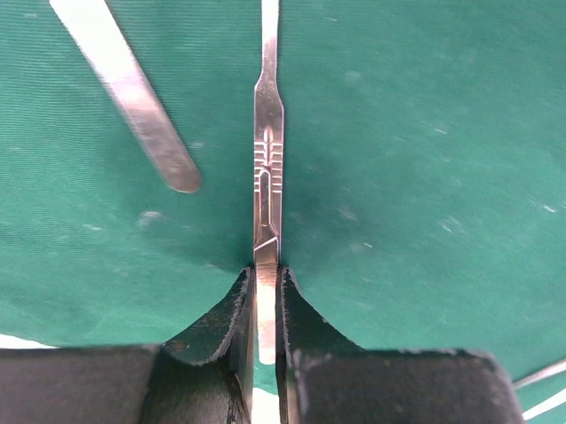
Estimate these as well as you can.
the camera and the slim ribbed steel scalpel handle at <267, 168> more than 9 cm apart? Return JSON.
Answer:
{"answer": true}
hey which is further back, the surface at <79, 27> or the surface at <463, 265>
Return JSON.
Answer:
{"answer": "surface at <463, 265>"}
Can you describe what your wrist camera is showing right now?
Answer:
My dark gripper jaws are at a slim metal handle with a ribbed section, with other metal pieces lying nearby on a green surface.
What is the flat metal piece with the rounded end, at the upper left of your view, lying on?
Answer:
The green cloth-like surface
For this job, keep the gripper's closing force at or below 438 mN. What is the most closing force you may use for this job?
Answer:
438 mN
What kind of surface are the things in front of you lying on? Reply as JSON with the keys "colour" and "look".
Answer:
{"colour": "green", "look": "cloth-like, with pale specks"}
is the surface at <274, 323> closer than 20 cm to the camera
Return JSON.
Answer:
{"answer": true}
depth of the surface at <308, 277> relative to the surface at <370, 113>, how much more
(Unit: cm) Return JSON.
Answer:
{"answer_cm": 4.8}
